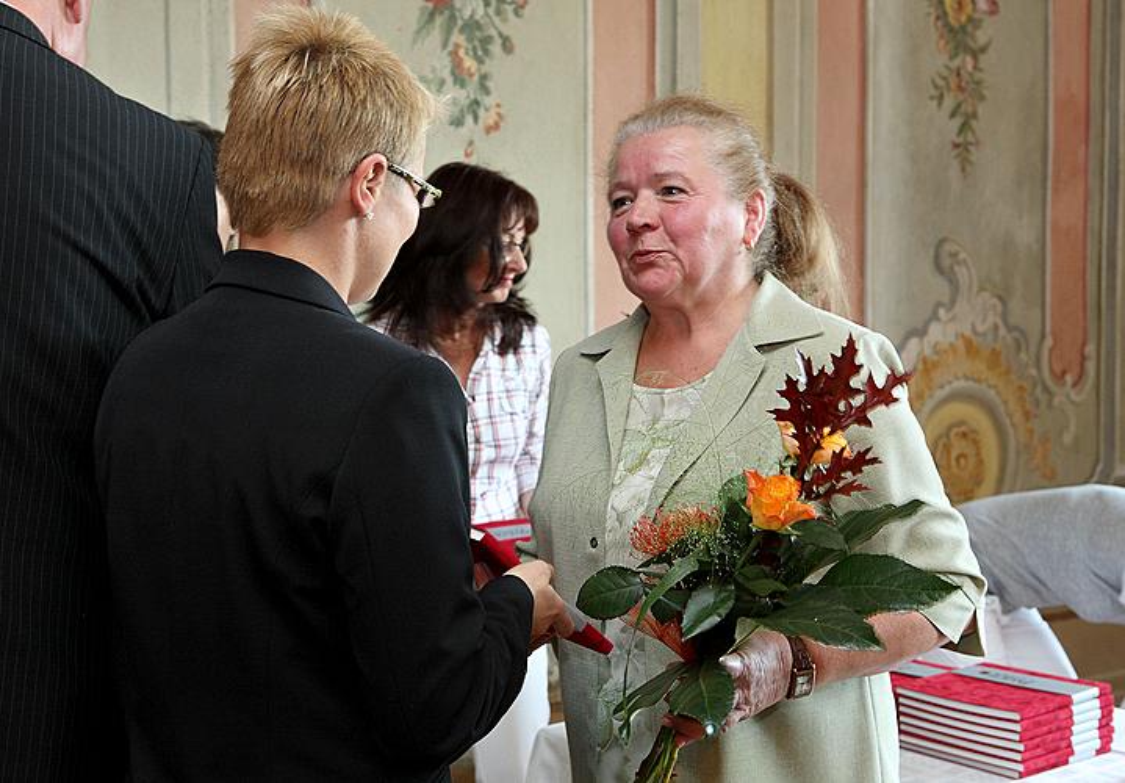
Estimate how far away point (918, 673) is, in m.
2.75
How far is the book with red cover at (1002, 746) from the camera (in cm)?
247.3
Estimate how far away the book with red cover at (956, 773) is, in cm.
245.1
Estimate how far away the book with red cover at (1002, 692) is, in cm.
253.1
